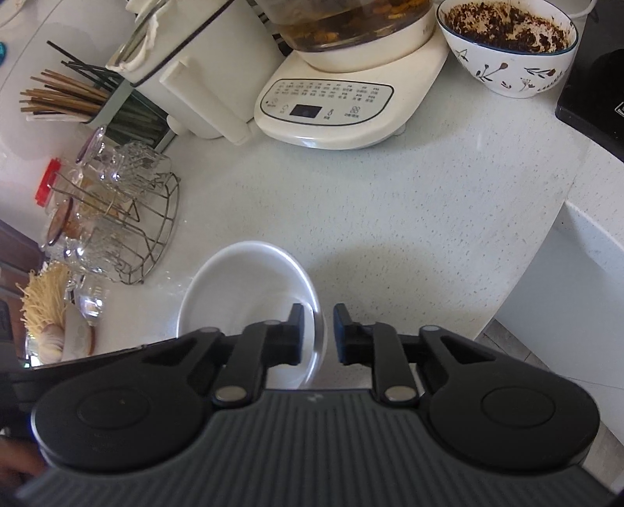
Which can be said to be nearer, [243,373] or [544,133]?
[243,373]

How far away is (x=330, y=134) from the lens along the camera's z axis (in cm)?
20.6

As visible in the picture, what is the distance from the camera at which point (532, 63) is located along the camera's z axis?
0.123 metres

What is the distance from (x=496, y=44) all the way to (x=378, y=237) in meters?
0.226

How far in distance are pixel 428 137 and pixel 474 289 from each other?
0.403 feet

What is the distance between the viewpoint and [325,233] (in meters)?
0.219

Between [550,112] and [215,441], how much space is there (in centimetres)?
28.0

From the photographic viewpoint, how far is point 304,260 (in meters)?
0.218

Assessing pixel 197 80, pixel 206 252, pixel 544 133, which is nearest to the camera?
pixel 544 133

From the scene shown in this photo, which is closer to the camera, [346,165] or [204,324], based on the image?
[204,324]

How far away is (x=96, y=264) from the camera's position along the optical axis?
10.13 inches

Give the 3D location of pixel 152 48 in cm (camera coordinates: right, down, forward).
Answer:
(-15.7, -18.4, 19.7)

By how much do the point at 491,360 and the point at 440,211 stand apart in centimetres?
13.3

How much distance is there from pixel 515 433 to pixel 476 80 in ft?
0.880

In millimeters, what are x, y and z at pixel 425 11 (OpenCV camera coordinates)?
(89, -189, 169)

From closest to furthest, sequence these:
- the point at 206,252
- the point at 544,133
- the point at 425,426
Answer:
1. the point at 425,426
2. the point at 544,133
3. the point at 206,252

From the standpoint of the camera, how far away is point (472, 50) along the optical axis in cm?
14.7

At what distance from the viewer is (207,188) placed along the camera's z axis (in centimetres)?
31.2

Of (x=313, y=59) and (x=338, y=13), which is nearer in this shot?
(x=338, y=13)

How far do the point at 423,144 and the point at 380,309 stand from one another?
0.130m

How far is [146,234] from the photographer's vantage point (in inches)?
13.21

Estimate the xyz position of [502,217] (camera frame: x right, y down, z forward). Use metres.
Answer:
(0.121, -0.016, 0.161)

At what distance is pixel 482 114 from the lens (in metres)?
0.191
